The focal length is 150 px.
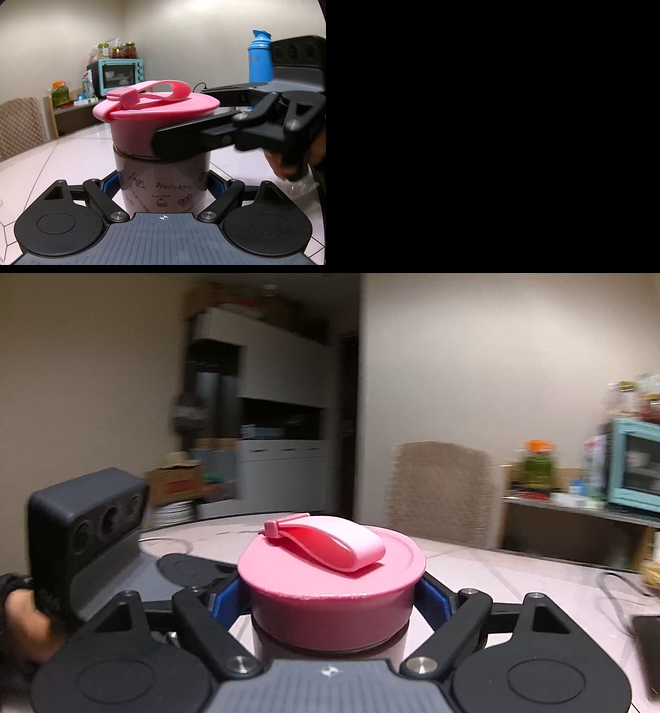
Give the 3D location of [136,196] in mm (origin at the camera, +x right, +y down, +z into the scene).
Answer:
(-18, 43, 98)

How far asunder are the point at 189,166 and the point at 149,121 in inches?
1.43

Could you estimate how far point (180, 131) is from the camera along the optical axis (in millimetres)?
84

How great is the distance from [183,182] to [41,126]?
3.792 feet

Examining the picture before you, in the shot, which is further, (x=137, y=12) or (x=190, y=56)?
(x=137, y=12)

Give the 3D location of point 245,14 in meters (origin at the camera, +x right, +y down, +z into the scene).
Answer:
(0.540, -0.788, 0.666)

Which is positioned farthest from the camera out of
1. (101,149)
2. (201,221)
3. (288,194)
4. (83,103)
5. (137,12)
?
(137,12)

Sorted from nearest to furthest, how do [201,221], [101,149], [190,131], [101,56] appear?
[201,221] → [190,131] → [101,149] → [101,56]

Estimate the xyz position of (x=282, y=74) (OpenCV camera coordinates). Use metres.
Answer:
(0.135, -0.068, 0.123)

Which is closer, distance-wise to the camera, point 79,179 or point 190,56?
point 79,179

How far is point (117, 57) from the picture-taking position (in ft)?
3.631

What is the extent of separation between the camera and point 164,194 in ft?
0.298

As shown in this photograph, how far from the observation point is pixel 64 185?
0.078m

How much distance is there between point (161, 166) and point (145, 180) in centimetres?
1.5

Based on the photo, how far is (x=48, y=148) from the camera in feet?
1.244

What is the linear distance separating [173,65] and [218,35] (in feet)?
1.434

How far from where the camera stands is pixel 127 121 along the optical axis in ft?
0.263

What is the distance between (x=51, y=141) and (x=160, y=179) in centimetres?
52.4

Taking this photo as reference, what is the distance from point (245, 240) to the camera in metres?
0.044

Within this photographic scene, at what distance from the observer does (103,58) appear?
1.008 m

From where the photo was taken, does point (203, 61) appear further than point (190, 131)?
Yes

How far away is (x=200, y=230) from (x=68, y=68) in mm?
1394

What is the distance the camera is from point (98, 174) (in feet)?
0.866
